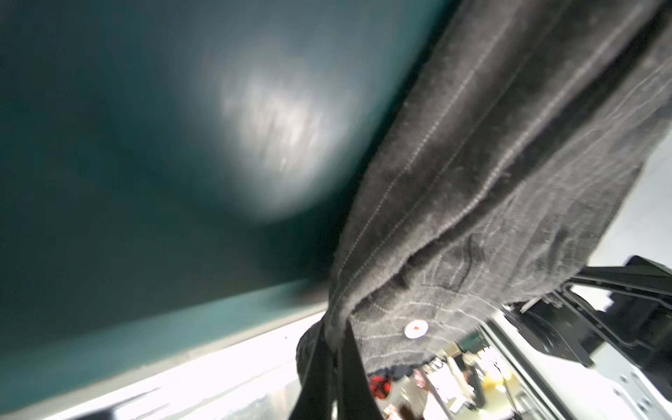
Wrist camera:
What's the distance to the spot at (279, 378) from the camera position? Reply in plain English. The spot at (279, 378) sits about 8 in away.
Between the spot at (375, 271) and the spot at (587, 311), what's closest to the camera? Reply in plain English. The spot at (375, 271), by the look of it.
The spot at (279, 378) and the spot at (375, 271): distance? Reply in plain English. About 7 in, straight-line.
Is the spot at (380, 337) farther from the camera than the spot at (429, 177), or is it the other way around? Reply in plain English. The more distant is the spot at (380, 337).
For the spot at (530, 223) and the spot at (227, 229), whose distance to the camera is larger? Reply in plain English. The spot at (530, 223) is the more distant one.
